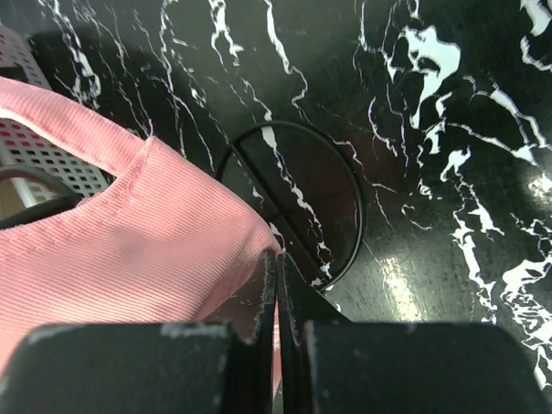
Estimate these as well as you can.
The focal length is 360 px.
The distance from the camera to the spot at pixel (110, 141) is 15.5 cm.
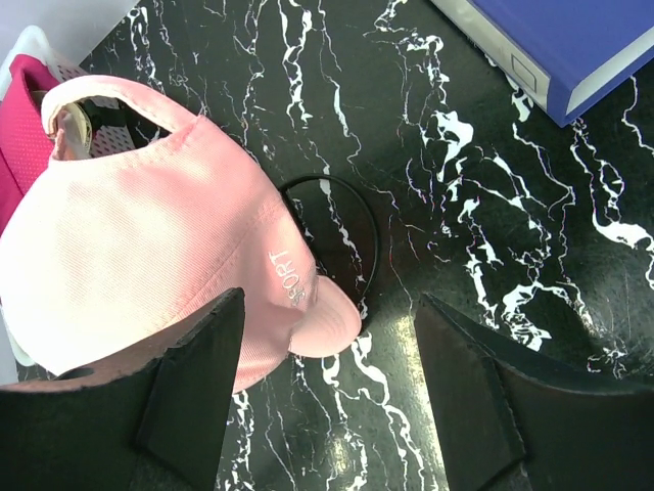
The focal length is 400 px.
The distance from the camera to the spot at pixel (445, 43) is 32.6 cm.
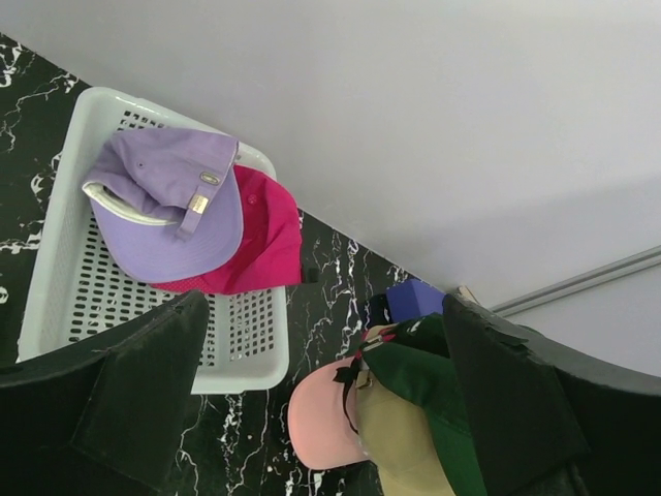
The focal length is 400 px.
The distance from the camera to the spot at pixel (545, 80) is 52.8 cm.
